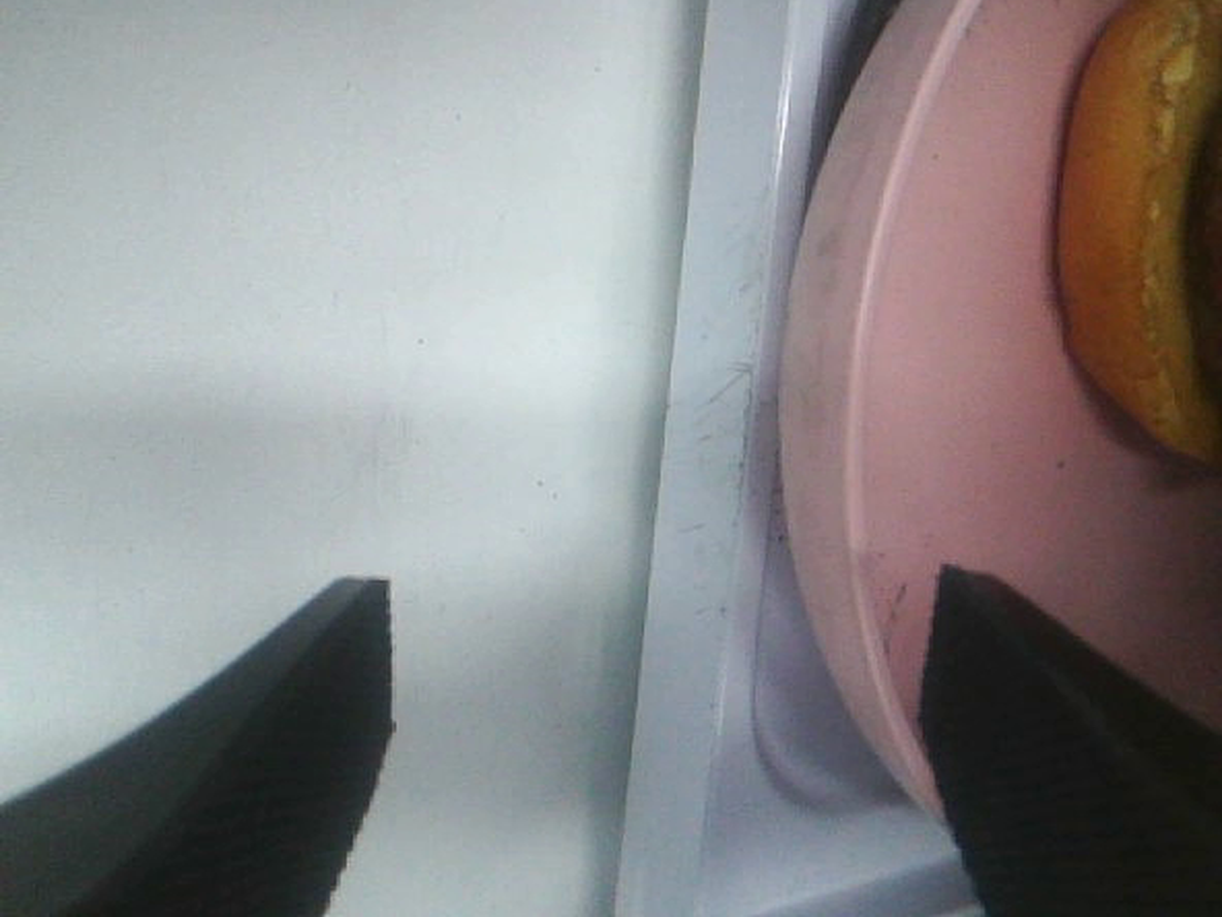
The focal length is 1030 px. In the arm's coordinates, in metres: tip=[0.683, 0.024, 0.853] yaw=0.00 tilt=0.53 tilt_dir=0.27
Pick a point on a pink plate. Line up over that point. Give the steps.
Pink plate: pixel (950, 337)
Going straight down, the gripper lands at: (397, 434)
Gap right in the picture ~ 0.098 m
Gap up in the picture ~ 0.020 m
Picture right, in the arm's axes = (cos(yaw), sin(yaw)) = (cos(0.00), sin(0.00)) = (1.000, 0.000)
Picture up, in the arm's axes = (-sin(yaw), cos(yaw)) = (0.000, 1.000)
Move = gap right * picture right + gap up * picture up = 0.098 * (1.000, 0.000) + 0.020 * (0.000, 1.000) = (0.098, 0.020) m
Goal = tip + move = (0.683, 0.024) + (0.098, 0.020) = (0.781, 0.044) m
Distance to move = sqrt(0.098**2 + 0.020**2) = 0.100 m
Already lined up (within 0.02 m)? 0.100 >= 0.02, so no
